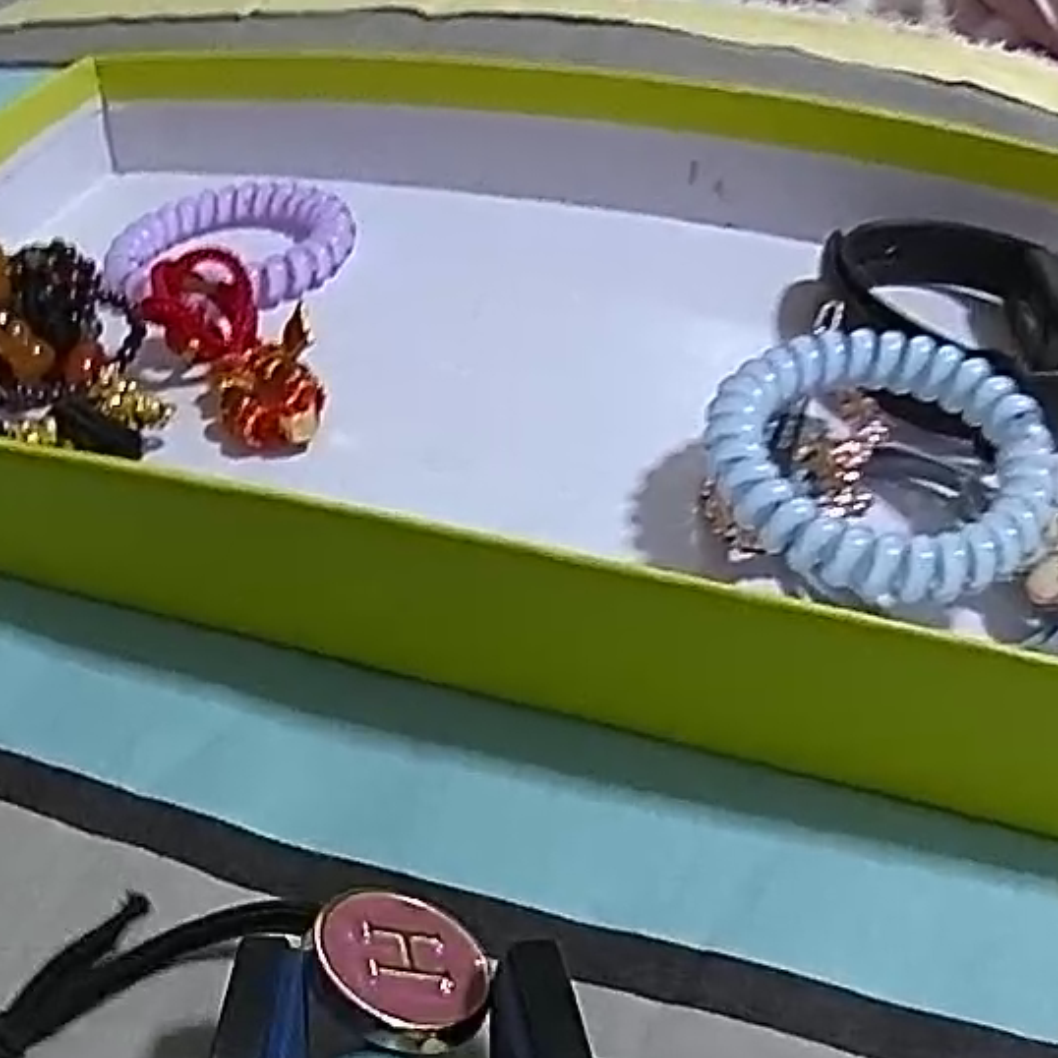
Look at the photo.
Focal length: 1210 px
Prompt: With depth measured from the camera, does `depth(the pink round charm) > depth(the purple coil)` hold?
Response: no

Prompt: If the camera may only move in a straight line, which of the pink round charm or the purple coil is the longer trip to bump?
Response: the purple coil

